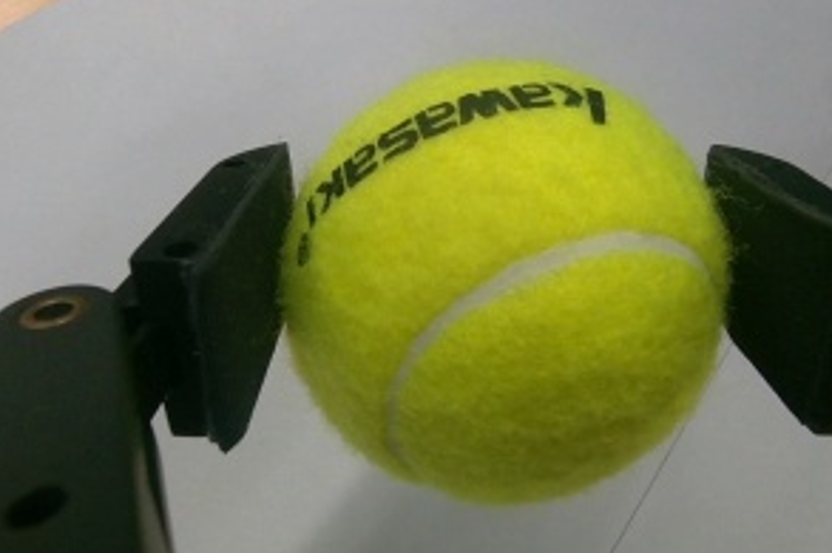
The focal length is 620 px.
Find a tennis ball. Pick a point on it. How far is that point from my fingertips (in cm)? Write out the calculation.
Where the fingertips would meet: pixel (484, 214), depth: about 10.8 cm
Tennis ball: pixel (504, 253), depth: about 7.7 cm
Ahead = object depth - fingertip depth = 7.7 - 10.8 = -3.1 cm
Right of the fingertips: about 0.1 cm
Down from the fingertips: about 0.6 cm
Distance = sqrt(ahead^2 + right^2 + down^2) = sqrt((-3.1)^2 + 0.1^2 + 0.6^2) = 3.2 cm
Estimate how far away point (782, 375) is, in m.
0.091
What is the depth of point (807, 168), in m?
0.265
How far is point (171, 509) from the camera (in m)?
0.173
